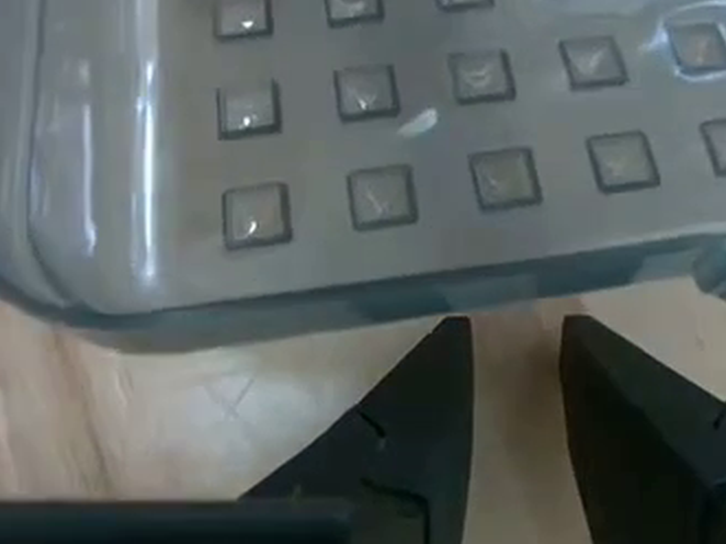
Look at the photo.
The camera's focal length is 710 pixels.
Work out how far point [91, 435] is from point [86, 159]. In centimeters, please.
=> 4.1 centimeters
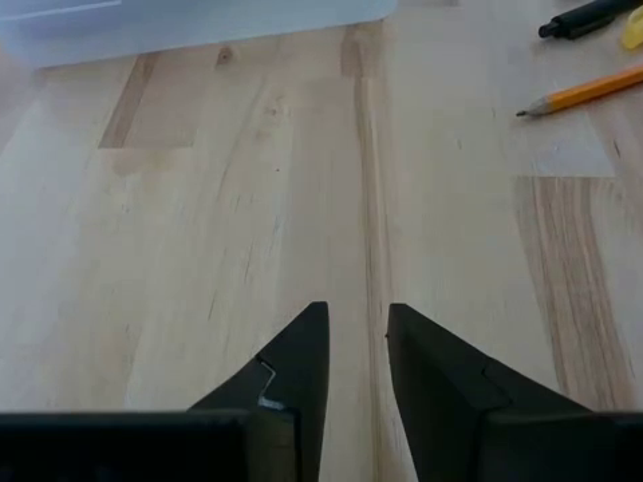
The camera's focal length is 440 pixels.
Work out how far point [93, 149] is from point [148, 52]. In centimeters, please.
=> 7.0 centimeters
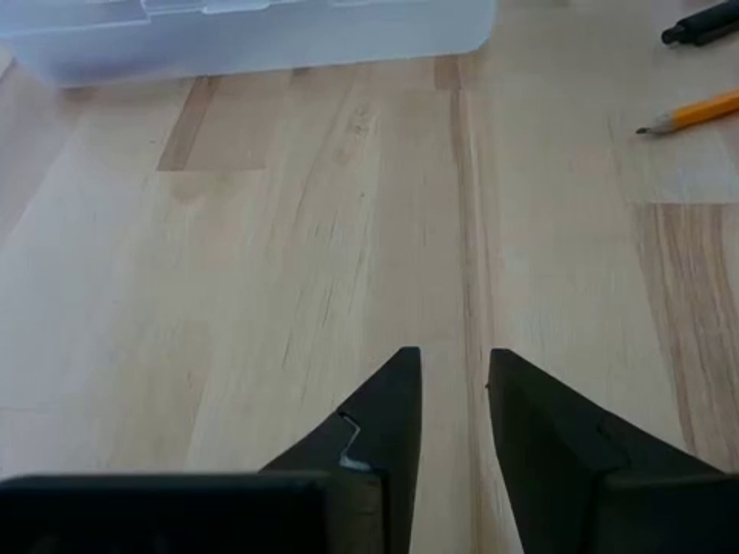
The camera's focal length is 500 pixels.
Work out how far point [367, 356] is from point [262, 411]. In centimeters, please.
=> 3.4 centimeters
